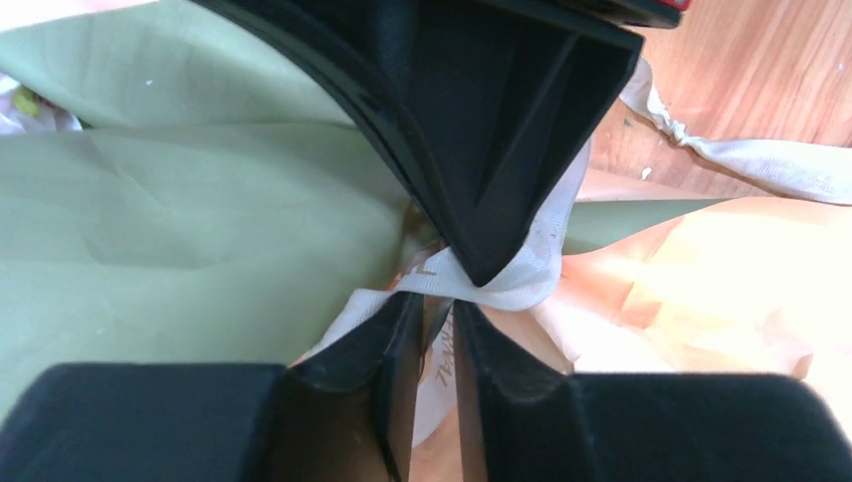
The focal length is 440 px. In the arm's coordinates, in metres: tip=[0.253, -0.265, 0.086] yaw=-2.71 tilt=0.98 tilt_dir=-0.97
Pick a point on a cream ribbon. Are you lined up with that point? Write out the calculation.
Cream ribbon: at (522, 276)
Going straight down, the gripper lands at: (431, 299)
Offset right in the picture: about 0.031 m
Offset up in the picture: about 0.008 m
Picture right, in the arm's axes = (cos(yaw), sin(yaw)) = (cos(-2.71), sin(-2.71)) = (-0.908, -0.418)
Picture up, in the arm's axes = (-sin(yaw), cos(yaw)) = (0.418, -0.908)
Move = offset right * picture right + offset up * picture up = 0.031 * (-0.908, -0.418) + 0.008 * (0.418, -0.908) = (-0.025, -0.020) m
Goal = tip + move = (0.253, -0.265) + (-0.025, -0.020) = (0.228, -0.285) m
Length of the move = sqrt((-0.025)^2 + (-0.020)^2) = 0.032 m
Lined up (within 0.02 m)? 0.032 >= 0.02, so no
